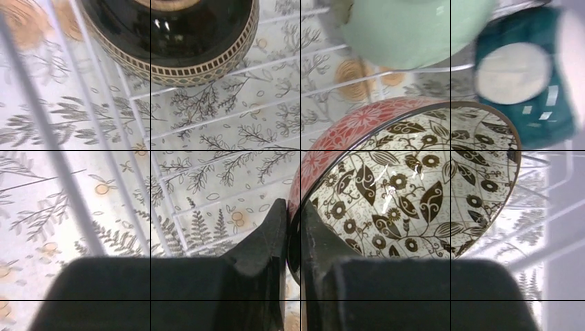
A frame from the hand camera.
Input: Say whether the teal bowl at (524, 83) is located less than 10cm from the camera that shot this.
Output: no
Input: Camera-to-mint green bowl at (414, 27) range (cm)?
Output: roughly 18.9cm
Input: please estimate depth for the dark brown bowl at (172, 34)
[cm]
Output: roughly 16.1cm
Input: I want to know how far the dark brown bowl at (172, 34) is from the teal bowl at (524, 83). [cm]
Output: roughly 22.7cm
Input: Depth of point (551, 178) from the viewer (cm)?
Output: roughly 36.2cm
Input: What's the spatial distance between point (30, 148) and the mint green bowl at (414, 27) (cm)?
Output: roughly 27.7cm
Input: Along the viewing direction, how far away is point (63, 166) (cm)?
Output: roughly 21.9cm
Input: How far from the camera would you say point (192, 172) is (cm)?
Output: roughly 24.5cm
